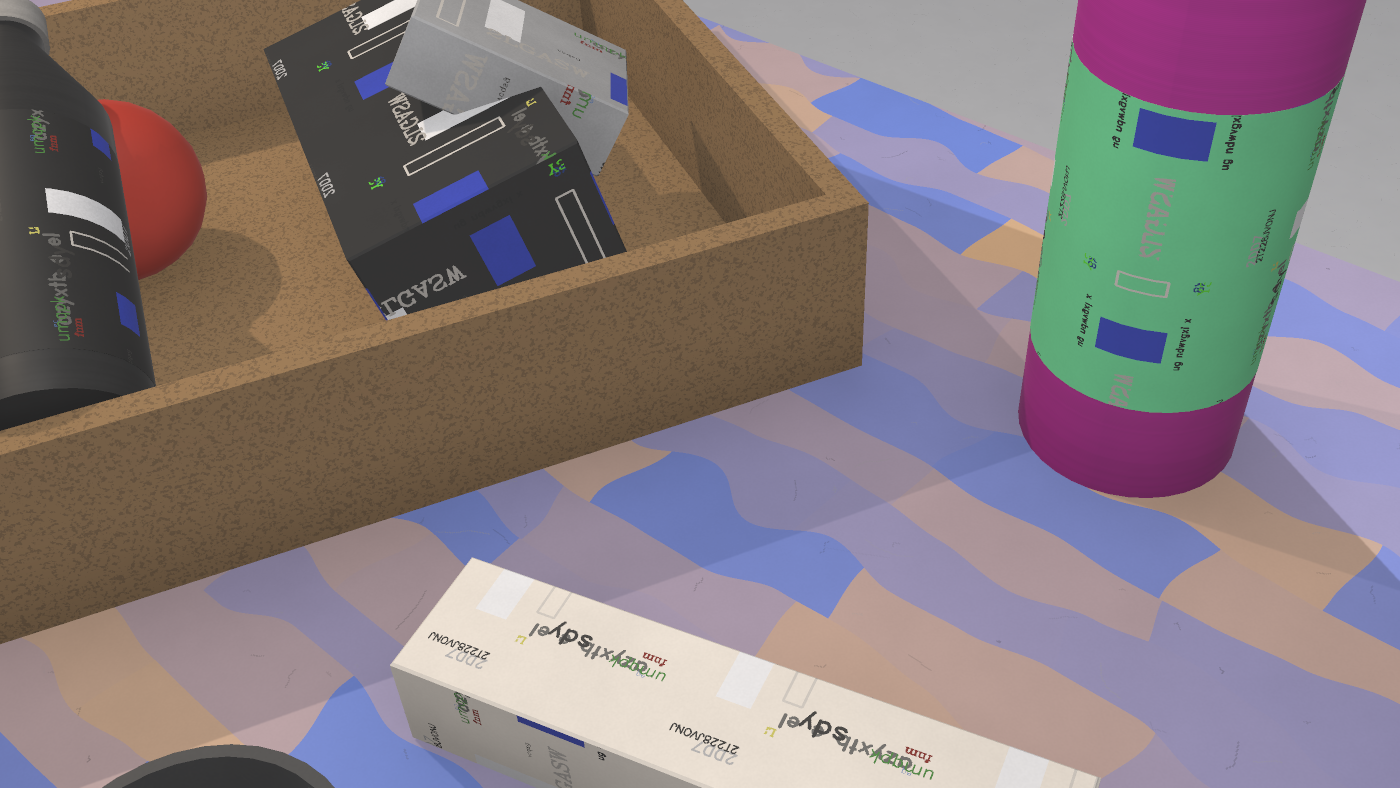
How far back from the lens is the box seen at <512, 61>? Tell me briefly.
Depth: 520 millimeters.

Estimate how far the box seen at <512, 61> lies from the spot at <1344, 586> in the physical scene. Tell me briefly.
Looks like 339 millimeters.

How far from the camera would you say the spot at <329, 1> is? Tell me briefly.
It's 666 millimeters away.

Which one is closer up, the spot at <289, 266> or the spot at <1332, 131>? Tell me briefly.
Looks like the spot at <289, 266>.

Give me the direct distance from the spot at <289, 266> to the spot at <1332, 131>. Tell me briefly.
Straight line: 1727 millimeters.

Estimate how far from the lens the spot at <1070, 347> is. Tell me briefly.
Roughly 454 millimeters.

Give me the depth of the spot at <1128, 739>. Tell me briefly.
Looks like 409 millimeters.

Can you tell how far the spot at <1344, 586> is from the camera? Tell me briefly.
Estimated at 447 millimeters.

